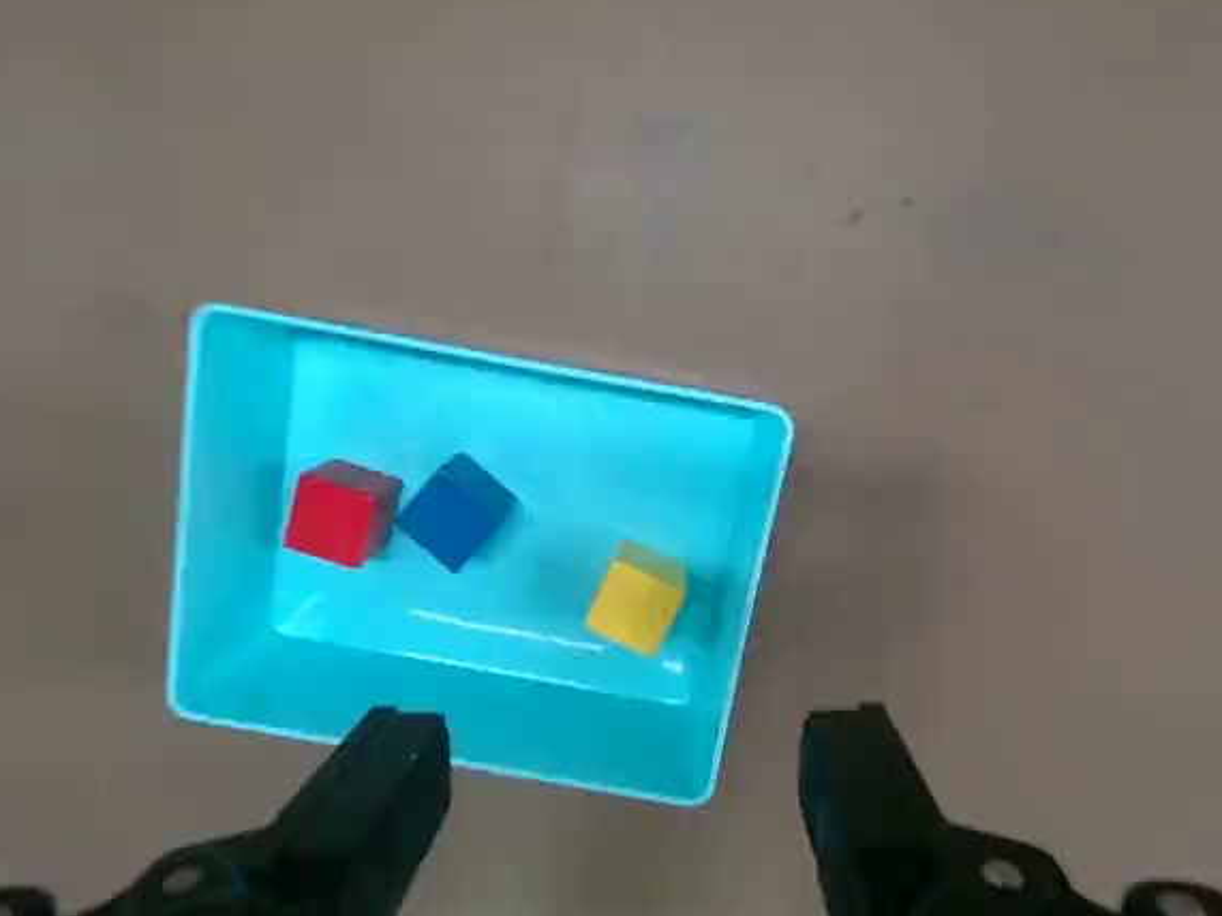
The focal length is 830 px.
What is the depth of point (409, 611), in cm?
56.1
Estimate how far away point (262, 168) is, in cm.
50.3
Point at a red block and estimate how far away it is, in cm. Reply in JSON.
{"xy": [341, 518], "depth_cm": 49.5}
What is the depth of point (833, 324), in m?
0.520
